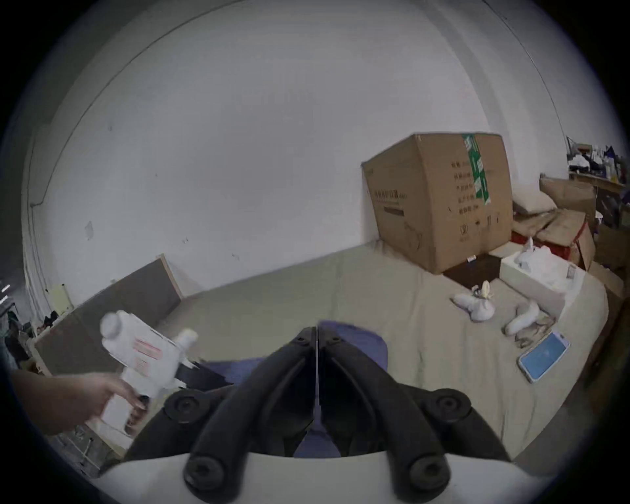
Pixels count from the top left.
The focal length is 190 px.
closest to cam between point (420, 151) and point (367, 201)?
Point (420, 151).
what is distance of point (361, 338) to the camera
~0.43 meters.
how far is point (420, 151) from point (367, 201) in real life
~0.64 meters.
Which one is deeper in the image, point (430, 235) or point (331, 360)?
Point (430, 235).
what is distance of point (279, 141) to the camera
~0.97 meters.
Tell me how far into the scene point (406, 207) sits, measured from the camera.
~0.69 meters.
